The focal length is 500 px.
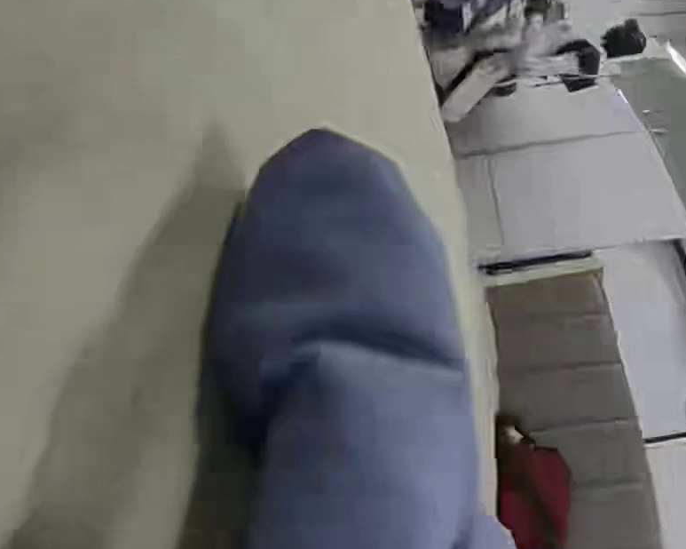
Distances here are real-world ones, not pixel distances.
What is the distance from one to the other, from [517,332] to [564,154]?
2.47 m

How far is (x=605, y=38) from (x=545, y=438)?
222.5 cm

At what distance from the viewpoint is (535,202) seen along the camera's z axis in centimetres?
309.6

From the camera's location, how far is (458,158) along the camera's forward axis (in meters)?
3.58

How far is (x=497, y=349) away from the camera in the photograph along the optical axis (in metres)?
1.27

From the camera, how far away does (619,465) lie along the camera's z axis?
95.0 centimetres

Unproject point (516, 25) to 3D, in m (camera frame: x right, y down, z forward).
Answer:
(0.863, -1.274, 2.272)

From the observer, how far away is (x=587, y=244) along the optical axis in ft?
9.13

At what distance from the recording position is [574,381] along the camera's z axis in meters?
1.13

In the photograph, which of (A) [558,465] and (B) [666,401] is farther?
(B) [666,401]

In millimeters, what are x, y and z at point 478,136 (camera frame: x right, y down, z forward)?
(1022, -1057, 3657)

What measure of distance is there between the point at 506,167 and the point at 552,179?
0.35 m

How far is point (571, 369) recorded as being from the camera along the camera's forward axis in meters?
1.15

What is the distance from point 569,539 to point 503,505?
0.20 meters

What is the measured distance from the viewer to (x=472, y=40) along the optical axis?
117.04 inches

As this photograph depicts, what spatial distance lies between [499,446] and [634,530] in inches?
13.98

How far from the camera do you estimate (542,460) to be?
932 mm

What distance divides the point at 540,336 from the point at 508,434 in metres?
0.36

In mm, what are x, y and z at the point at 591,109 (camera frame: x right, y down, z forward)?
(1894, -1291, 3455)
